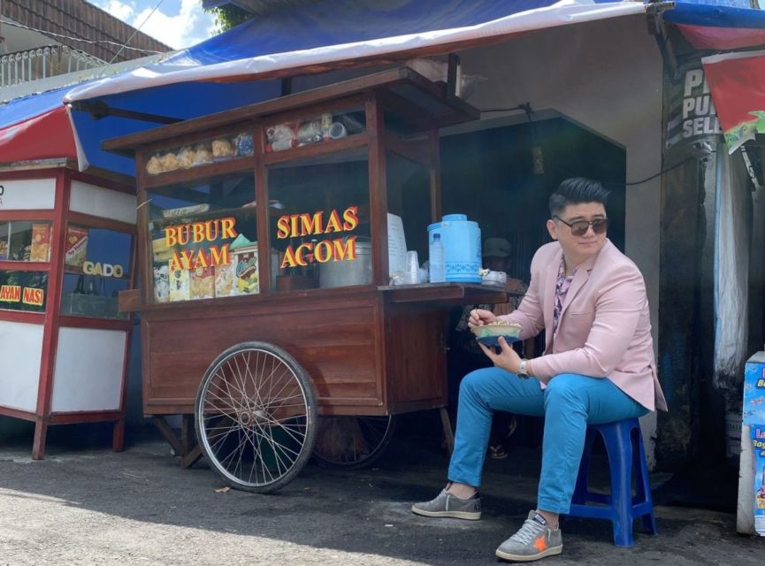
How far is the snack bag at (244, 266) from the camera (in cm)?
453.9
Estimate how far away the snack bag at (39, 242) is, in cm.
543.4
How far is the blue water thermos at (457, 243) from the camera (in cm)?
395.5
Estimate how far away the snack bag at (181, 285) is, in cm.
481.2
